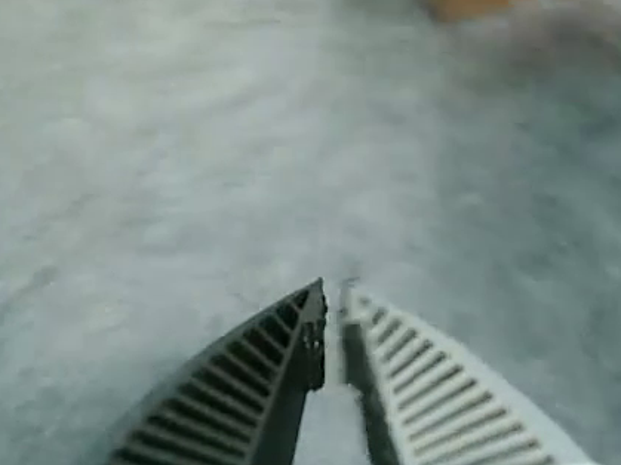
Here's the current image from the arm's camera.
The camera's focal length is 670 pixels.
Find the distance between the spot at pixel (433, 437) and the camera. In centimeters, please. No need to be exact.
approximately 9 cm

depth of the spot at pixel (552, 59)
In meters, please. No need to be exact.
approximately 0.23 m

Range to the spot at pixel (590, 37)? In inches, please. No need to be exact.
approximately 9 in

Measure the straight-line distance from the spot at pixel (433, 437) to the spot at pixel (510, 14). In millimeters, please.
approximately 193 mm

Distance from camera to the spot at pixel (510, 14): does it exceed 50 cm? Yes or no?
no

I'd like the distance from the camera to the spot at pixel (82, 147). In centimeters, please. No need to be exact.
approximately 27 cm

